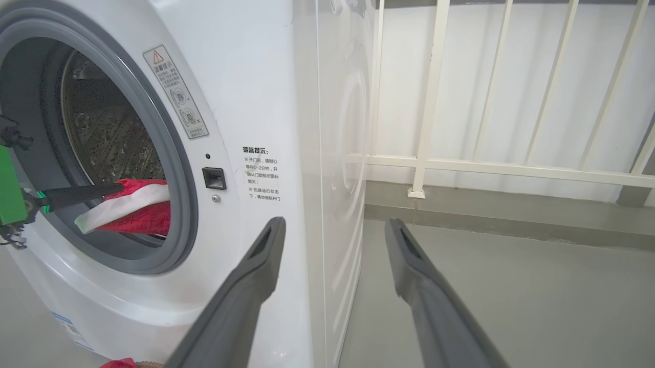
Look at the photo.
Query: Depth order question: does point x=242, y=87 come after point x=511, y=225 going away from the camera?
1) No
2) Yes
Result: 1) No
Query: Straight-line distance, point x=242, y=87 to point x=79, y=72?
1) 42.6 centimetres
2) 21.7 centimetres
3) 83.4 centimetres
Result: 1) 42.6 centimetres
Query: Which sits closer to the camera, point x=79, y=72 or point x=234, y=95, in this frame?
1) point x=234, y=95
2) point x=79, y=72
Result: 1) point x=234, y=95
